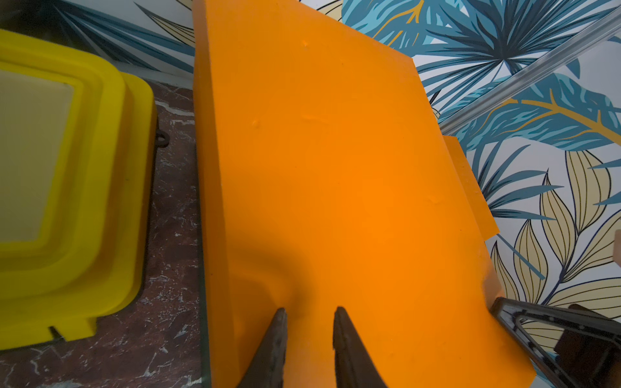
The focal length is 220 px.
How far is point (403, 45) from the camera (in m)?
0.425
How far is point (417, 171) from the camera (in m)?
0.204
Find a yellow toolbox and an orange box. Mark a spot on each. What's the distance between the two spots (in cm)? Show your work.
Yellow toolbox: at (78, 115), depth ≈ 13.6 cm
Orange box: at (339, 220), depth ≈ 13.8 cm
Difference across the image ≈ 17.6 cm
Depth difference = 13.8 − 13.6 = 0.2 cm
Distance = √(difference across the image² + depth difference²) = √(17.6² + 0.2²) = 17.6 cm
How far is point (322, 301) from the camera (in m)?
0.114
